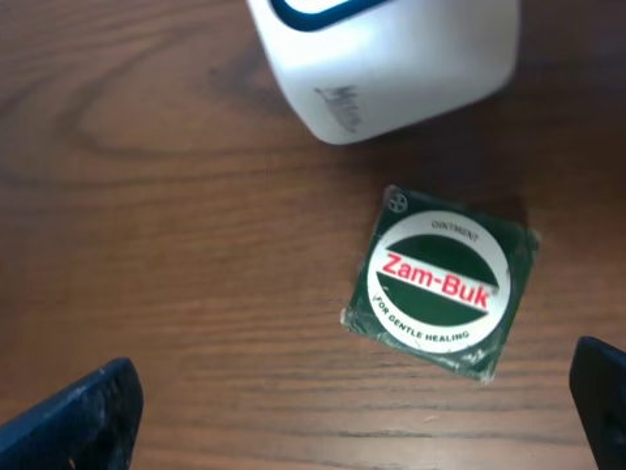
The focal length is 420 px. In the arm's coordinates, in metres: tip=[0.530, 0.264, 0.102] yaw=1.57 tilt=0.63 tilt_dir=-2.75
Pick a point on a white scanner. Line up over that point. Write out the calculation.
White scanner: pixel (381, 63)
Where the gripper would land: (400, 345)
Gap right in the image ≈ 0.003 m
Gap up in the image ≈ 0.100 m
Image right, in the arm's axes = (cos(yaw), sin(yaw)) = (cos(1.57), sin(1.57)) = (0.001, 1.000)
Image up, in the arm's axes = (-sin(yaw), cos(yaw)) = (-1.000, 0.001)
Move = gap right * image right + gap up * image up = 0.003 * (0.001, 1.000) + 0.100 * (-1.000, 0.001) = (-0.100, 0.003) m
Goal = tip + move = (0.530, 0.264) + (-0.100, 0.003) = (0.430, 0.267) m
Distance to move = sqrt((-0.100)^2 + 0.003^2) = 0.100 m
Lined up already (within 0.02 m)? 0.100 >= 0.02, so no
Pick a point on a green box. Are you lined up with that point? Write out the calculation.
Green box: pixel (466, 302)
Where the gripper would land: (400, 345)
Gap right in the image ≈ 0.028 m
Gap up in the image ≈ 0.018 m
Image right, in the arm's axes = (cos(yaw), sin(yaw)) = (cos(1.57), sin(1.57)) = (0.001, 1.000)
Image up, in the arm's axes = (-sin(yaw), cos(yaw)) = (-1.000, 0.001)
Move = gap right * image right + gap up * image up = 0.028 * (0.001, 1.000) + 0.018 * (-1.000, 0.001) = (-0.018, 0.028) m
Goal = tip + move = (0.530, 0.264) + (-0.018, 0.028) = (0.512, 0.292) m
Distance to move = sqrt((-0.018)^2 + 0.028^2) = 0.033 m
Lined up (within 0.02 m)? 0.033 >= 0.02, so no
